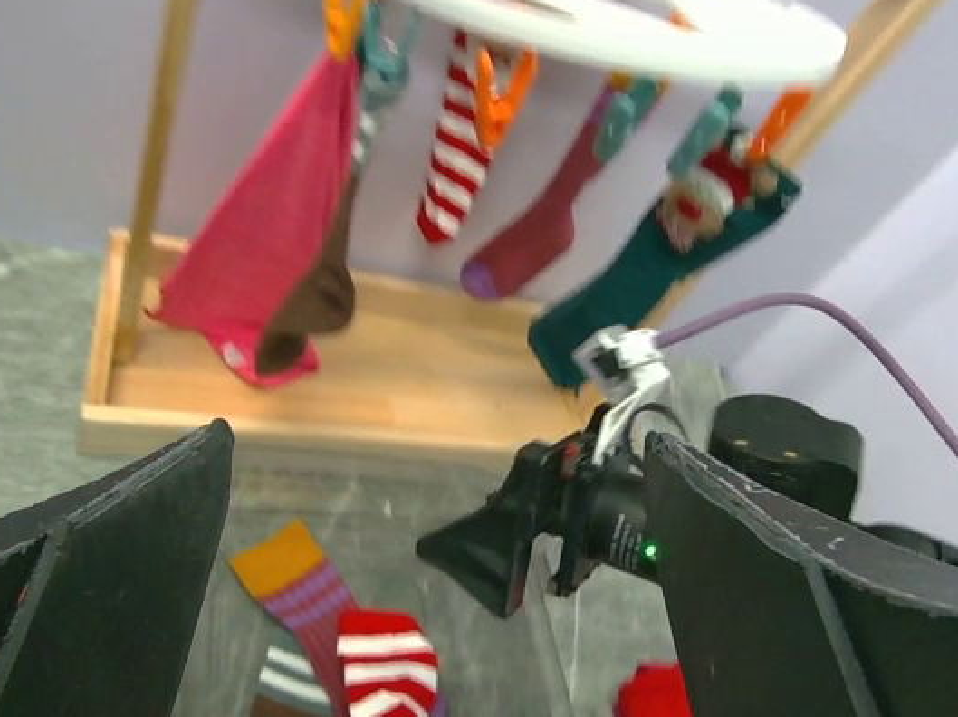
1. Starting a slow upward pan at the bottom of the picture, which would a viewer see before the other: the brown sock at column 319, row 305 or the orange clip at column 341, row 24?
the brown sock
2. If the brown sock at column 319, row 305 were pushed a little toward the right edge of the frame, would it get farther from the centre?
no
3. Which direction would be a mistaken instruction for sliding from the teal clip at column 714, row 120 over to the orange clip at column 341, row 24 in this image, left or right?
right
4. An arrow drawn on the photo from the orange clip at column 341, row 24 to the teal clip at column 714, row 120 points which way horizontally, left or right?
right
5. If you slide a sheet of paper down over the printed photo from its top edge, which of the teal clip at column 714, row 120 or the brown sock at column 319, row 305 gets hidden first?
the teal clip
